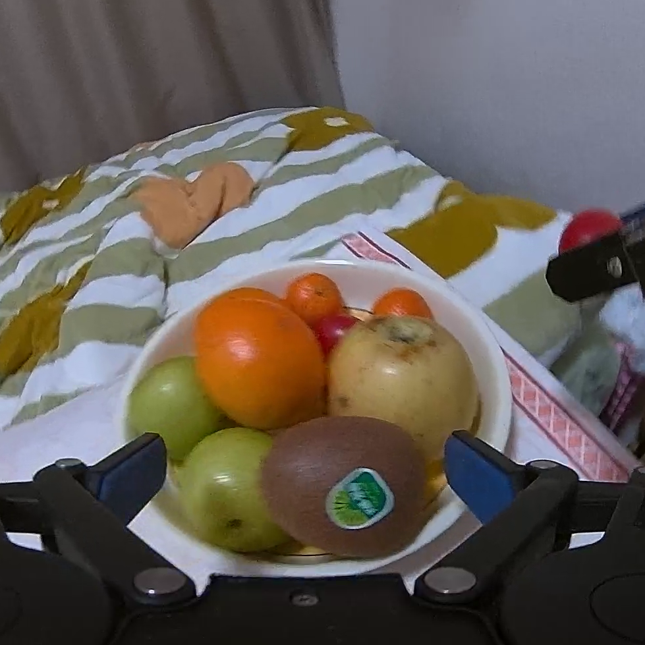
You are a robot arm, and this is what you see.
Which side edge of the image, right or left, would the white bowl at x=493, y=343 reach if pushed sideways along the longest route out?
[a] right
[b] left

b

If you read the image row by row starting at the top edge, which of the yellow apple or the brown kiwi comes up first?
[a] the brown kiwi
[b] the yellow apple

b

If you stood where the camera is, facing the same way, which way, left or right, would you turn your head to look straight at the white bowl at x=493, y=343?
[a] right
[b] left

a

